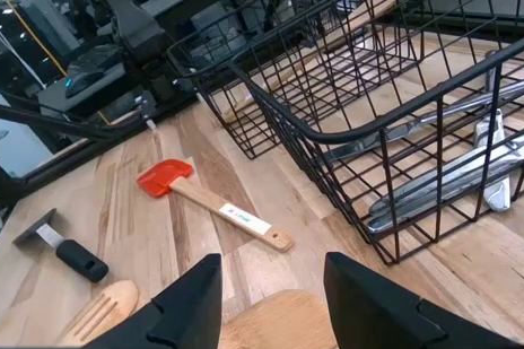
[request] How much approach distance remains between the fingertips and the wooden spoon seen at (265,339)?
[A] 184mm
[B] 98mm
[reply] B
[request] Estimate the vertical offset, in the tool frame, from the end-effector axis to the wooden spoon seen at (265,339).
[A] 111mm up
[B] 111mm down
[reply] B
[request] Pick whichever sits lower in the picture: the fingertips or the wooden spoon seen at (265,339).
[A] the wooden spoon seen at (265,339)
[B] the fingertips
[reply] A
